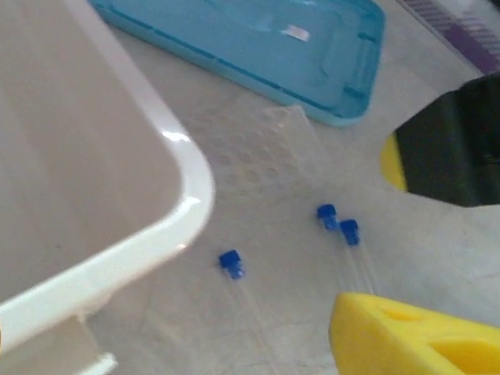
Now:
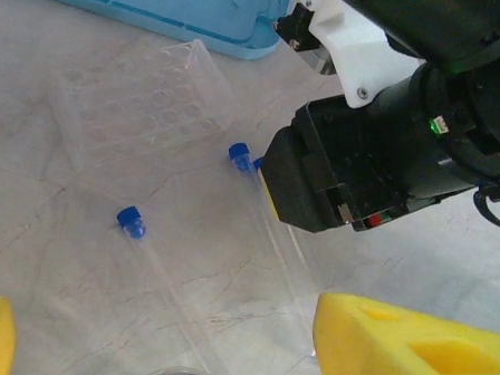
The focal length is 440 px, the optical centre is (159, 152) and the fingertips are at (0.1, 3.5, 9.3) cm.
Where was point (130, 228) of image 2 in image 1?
[230, 269]
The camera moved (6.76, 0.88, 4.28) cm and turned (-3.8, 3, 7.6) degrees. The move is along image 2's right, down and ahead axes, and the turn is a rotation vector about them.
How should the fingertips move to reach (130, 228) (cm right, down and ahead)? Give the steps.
Match in image 1: (230, 269)
Lens distortion: small
With the camera's turn undone = (230, 269) rotated by (3.8, -3, -7.6) degrees = (218, 229)
Parallax in x = 218 − 130 = 88 px
Pixels from centre = 218 − 159 = 59 px
Depth = (focal length × move right − pixels from centre × move ahead) ÷ parallax = (440 × 6.76 − 59 × 4.28) ÷ 88 = (2974.4 − 252.52) ÷ 88 = 2721.88 ÷ 88 = 30.9 cm
Right of the camera = (x − centre x) × depth ÷ focal length = (130 − 159) × 30.9 ÷ 440 = -2.0 cm
Down from the camera = (y − centre y) × depth ÷ focal length = (228 − 152) × 30.9 ÷ 440 = 5.3 cm
From the fingertips = (right, down, depth) − fingertips = (-2.0, 5.3, 30.9) − (0.1, 3.5, 9.3) = (-2.1, 1.8, 21.6) cm
Between the fingers? no
